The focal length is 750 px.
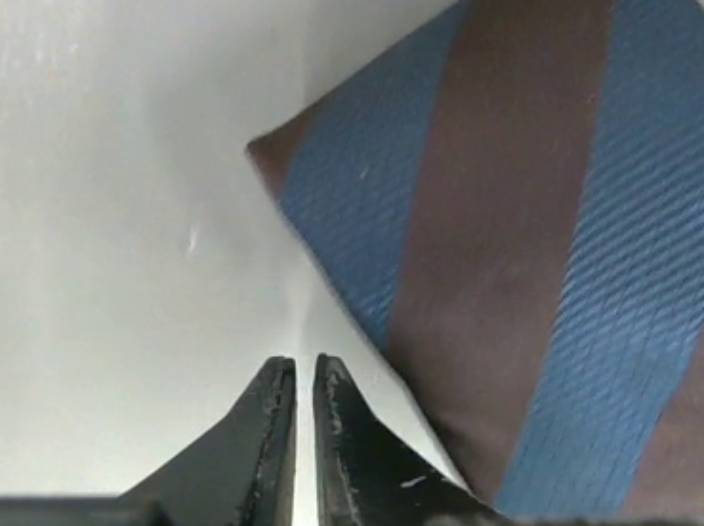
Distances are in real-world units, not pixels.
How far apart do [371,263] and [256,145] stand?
2.6 cm

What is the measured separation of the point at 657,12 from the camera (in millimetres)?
103

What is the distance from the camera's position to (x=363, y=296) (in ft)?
0.337

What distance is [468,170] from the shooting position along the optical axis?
0.334 feet

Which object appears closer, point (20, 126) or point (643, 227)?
point (643, 227)

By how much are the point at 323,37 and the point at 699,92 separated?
0.236 feet

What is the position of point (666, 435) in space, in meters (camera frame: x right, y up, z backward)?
(0.044, -0.024, -0.107)

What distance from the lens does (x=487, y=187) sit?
0.101m

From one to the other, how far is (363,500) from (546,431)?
0.122 feet

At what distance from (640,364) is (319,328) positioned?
0.080 metres

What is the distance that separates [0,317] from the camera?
0.504ft

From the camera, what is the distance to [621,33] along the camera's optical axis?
0.338ft

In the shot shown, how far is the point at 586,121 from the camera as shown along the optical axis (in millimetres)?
101

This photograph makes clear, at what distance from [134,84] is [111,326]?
0.052m

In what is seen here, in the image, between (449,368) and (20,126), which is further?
(20,126)

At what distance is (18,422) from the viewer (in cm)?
16.3

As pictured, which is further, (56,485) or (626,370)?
(56,485)

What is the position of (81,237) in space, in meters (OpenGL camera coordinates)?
(-0.056, 0.005, -0.151)

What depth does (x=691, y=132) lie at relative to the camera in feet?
0.330

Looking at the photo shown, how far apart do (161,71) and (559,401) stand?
9.5 cm

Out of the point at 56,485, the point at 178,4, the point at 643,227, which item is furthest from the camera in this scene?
the point at 56,485

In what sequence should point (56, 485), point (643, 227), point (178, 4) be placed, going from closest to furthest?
point (643, 227) → point (178, 4) → point (56, 485)

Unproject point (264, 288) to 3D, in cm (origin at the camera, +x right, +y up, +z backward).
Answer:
(-1.9, -0.6, -16.2)
